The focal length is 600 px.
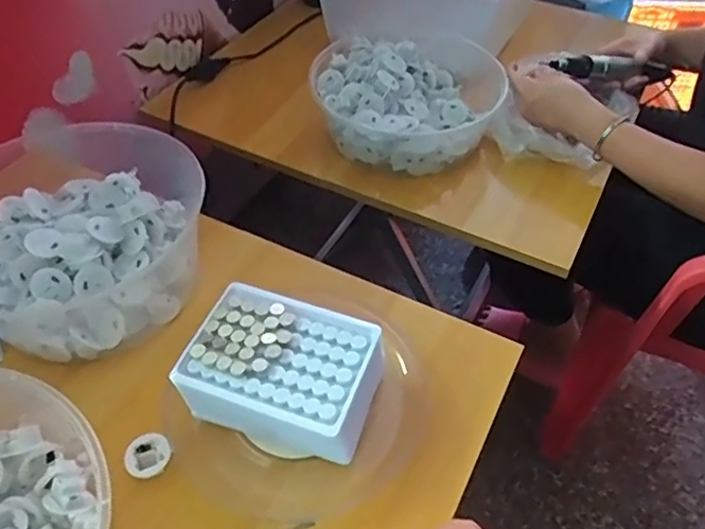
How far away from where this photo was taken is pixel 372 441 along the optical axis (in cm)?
46.1

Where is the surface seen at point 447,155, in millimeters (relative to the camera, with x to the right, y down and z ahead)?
(114, -130, 716)

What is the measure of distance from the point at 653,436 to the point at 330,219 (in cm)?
71.4

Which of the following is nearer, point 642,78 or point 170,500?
point 170,500

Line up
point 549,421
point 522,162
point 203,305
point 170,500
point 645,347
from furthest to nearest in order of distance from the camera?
1. point 549,421
2. point 645,347
3. point 522,162
4. point 203,305
5. point 170,500

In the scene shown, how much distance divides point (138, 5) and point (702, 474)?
3.794 ft

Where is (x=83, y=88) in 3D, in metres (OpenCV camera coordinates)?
(-0.326, -0.213, 0.731)

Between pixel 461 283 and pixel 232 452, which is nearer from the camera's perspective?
pixel 232 452

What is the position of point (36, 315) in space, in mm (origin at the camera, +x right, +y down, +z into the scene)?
(-257, 41, 491)

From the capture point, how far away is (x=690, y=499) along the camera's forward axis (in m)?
1.012

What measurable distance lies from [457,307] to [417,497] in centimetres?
85.3

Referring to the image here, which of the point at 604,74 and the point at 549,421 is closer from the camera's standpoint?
the point at 604,74

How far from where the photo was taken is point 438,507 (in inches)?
17.18

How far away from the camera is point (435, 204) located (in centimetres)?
76.2

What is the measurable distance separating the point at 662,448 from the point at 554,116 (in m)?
0.678

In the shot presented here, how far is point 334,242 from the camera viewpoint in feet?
3.929

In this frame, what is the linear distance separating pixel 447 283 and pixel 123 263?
0.875 metres

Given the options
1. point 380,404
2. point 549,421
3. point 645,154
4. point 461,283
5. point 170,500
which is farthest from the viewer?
point 461,283

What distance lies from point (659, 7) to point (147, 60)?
4.130ft

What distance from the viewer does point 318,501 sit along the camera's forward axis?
1.389 ft

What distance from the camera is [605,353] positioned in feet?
3.373

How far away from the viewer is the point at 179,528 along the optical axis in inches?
16.12

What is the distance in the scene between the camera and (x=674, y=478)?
1.036 meters
